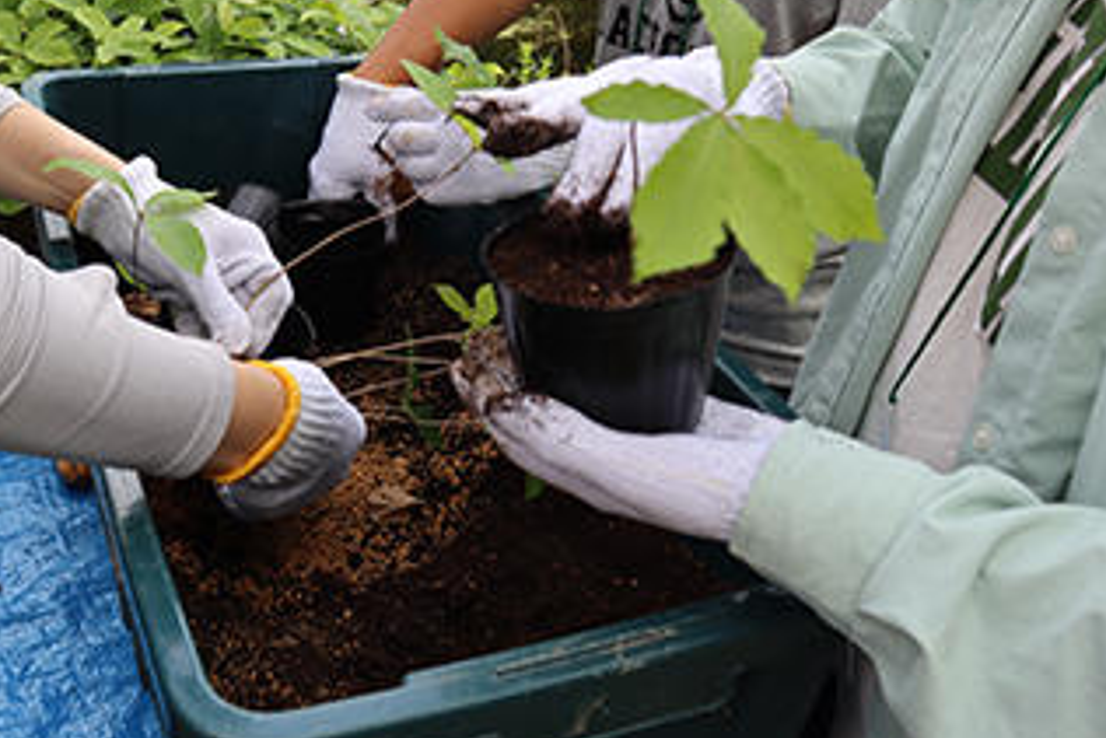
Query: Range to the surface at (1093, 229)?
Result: About 0.689 m from the camera.
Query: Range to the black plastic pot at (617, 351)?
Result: About 0.733 m from the camera.
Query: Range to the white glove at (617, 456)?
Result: About 0.754 m from the camera.
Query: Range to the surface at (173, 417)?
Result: About 0.775 m from the camera.
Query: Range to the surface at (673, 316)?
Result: About 0.719 m from the camera.
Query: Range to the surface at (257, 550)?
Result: About 0.918 m from the camera.
